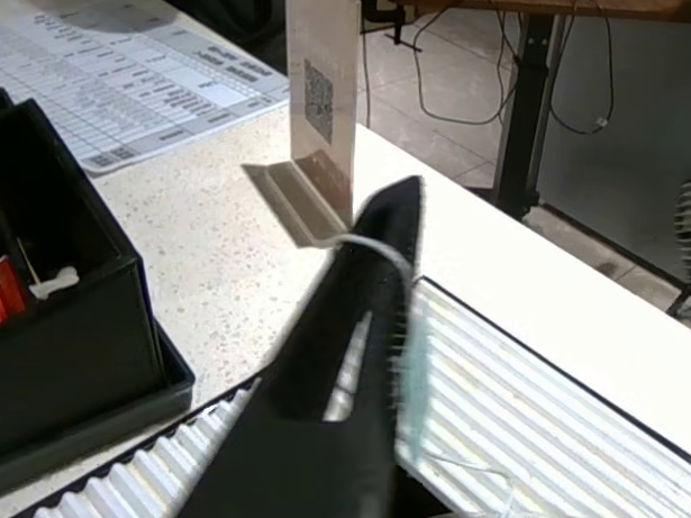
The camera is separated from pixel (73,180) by 14.3 in.
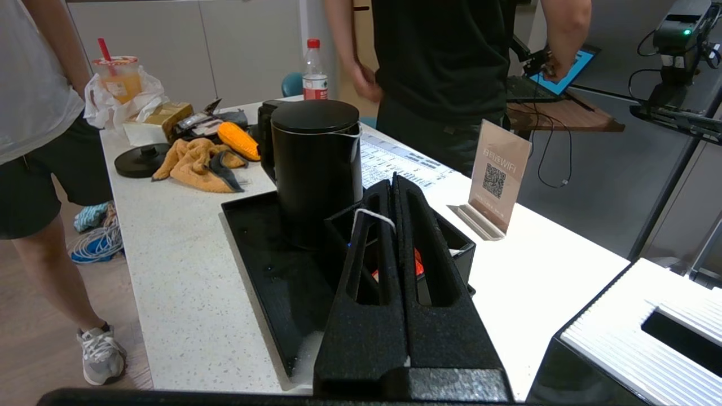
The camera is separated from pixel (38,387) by 52.1 in.
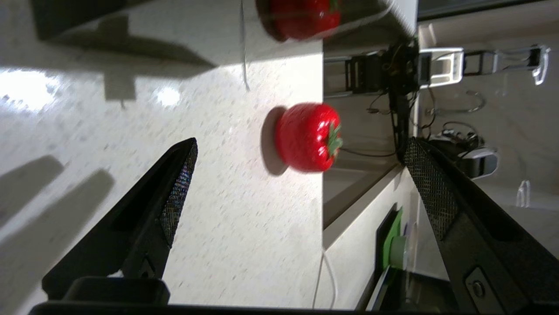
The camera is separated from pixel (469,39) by 56.6 in.
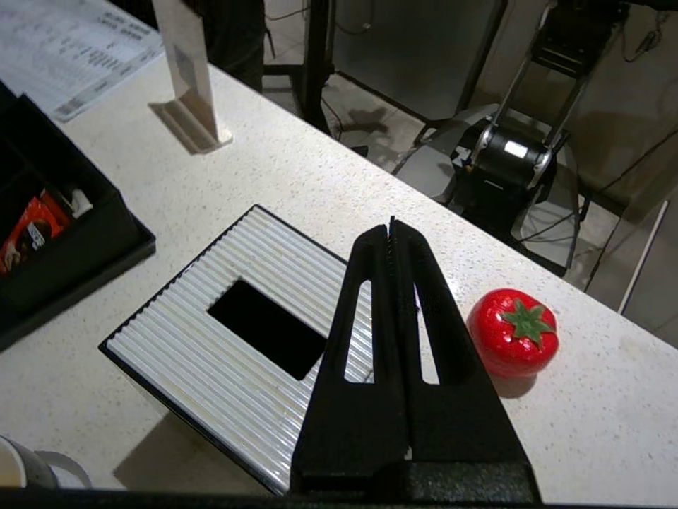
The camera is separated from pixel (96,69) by 23.5 in.
